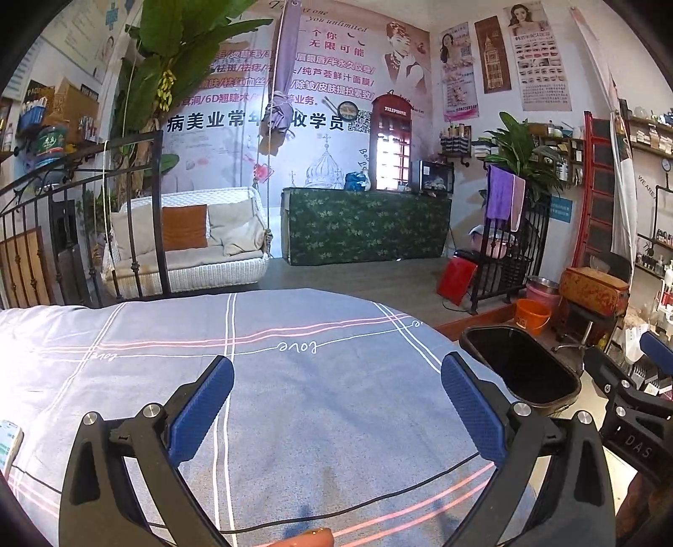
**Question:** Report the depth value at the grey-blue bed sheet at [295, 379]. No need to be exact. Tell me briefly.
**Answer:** Around 0.3m.

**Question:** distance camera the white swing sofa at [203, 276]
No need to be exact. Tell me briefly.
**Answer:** Roughly 1.3m from the viewpoint.

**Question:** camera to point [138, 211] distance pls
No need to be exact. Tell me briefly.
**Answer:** Around 1.4m.

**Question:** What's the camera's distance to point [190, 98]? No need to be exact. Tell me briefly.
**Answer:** 1.8m, roughly.

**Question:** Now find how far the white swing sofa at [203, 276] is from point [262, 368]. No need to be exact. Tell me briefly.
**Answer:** approx 1.2m

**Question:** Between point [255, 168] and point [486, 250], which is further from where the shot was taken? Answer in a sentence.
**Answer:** It's point [255, 168].

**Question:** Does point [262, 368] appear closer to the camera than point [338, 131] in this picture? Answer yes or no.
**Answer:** Yes.

